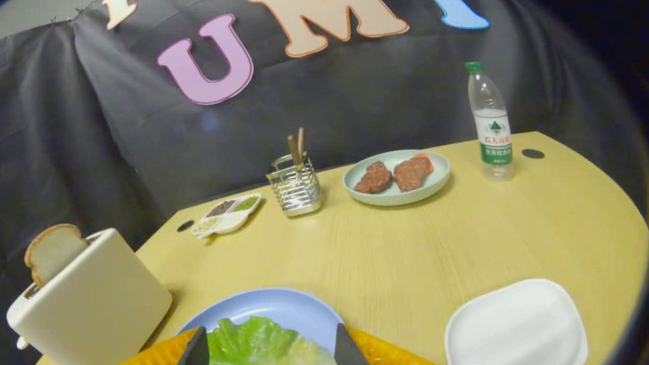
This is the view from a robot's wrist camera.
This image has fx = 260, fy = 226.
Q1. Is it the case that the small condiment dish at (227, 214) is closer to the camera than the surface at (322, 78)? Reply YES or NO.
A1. YES

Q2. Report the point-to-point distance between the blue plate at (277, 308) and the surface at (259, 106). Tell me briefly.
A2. About 0.668 m, straight-line.

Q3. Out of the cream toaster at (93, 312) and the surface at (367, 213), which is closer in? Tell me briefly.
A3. Closer: the cream toaster at (93, 312)

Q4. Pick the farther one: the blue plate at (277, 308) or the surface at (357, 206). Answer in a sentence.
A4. The surface at (357, 206) is the more distant one.

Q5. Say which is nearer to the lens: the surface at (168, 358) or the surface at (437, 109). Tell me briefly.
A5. The surface at (168, 358), it seems.

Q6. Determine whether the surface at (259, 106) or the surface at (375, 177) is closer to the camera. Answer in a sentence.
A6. The surface at (375, 177) is closer to the camera.

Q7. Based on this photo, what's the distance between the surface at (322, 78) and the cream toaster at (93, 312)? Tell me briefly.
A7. Approximately 0.772 m.

